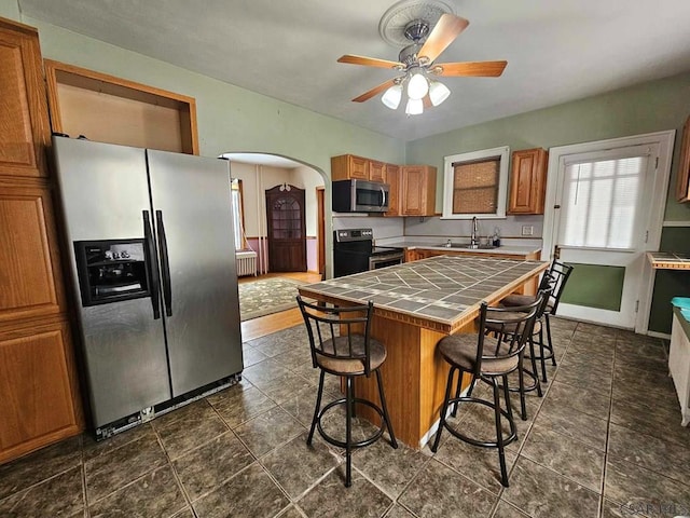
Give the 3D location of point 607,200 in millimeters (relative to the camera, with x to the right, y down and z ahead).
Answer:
(3140, -703, 3430)

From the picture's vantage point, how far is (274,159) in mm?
6496

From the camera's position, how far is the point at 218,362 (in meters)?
2.28

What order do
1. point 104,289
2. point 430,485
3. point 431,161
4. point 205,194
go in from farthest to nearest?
point 431,161
point 205,194
point 104,289
point 430,485

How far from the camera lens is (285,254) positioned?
7.62 meters

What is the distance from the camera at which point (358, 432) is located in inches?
71.3

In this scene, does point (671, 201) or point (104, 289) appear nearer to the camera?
point (104, 289)

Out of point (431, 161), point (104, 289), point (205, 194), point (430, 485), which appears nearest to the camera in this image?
point (430, 485)

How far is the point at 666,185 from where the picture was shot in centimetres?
306

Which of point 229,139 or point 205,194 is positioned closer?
point 205,194

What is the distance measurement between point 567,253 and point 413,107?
3.04 m

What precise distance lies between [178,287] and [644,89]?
16.3ft

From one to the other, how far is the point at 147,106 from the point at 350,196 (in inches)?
92.9

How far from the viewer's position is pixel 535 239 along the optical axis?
4043mm

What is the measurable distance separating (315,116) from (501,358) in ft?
11.6

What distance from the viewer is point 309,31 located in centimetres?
214

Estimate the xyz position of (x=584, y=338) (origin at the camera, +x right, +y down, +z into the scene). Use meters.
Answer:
(2.67, 0.88, 3.19)

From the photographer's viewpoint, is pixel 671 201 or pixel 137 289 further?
pixel 671 201

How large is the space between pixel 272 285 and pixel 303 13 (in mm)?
4879

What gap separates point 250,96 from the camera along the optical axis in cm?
308

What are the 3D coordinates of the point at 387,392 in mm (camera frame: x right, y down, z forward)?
(262, 819, 1764)

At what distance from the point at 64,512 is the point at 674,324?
13.5ft

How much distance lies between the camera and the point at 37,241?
1633 millimetres
